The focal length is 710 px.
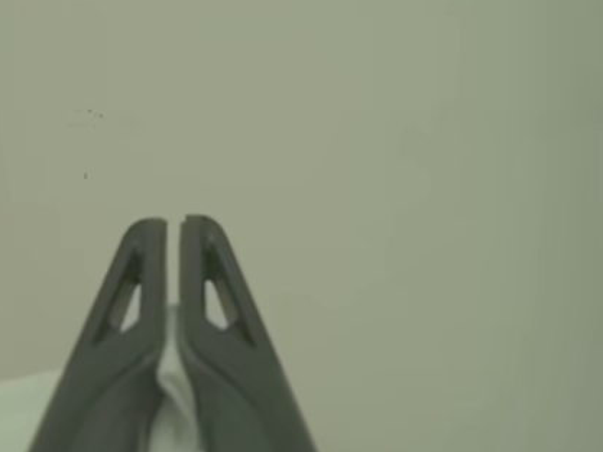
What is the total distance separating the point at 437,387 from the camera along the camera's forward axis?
0.320 m

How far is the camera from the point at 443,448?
320 mm

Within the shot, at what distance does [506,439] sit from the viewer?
1.077 ft

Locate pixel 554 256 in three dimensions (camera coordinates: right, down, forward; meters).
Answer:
(0.112, 0.013, 0.338)

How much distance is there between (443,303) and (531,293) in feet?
0.138

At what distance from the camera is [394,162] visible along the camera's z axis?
1.046 ft

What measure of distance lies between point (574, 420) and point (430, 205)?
0.385 feet

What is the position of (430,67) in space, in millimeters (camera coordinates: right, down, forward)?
(58, -74, 338)

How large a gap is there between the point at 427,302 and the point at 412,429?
5.5 centimetres

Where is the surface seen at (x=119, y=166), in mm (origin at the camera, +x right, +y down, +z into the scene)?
(-75, -25, 284)

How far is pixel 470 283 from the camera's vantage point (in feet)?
1.066

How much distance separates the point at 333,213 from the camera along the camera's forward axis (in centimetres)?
30.9

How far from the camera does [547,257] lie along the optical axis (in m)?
0.337

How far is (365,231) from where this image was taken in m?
0.312

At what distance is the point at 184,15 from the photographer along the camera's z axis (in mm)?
299
